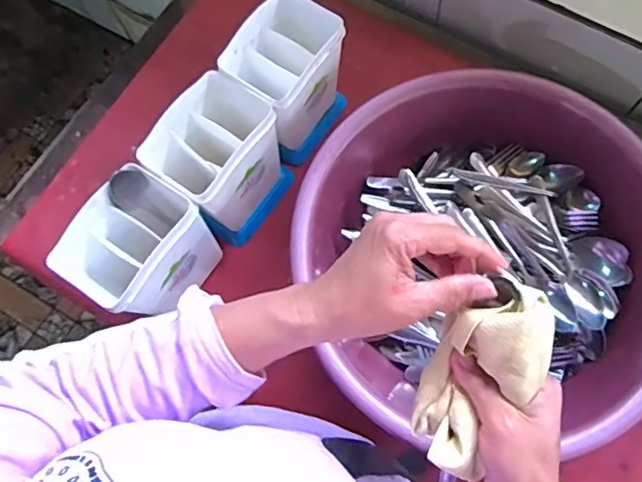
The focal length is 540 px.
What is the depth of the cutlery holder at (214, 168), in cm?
61.2
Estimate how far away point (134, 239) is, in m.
0.520
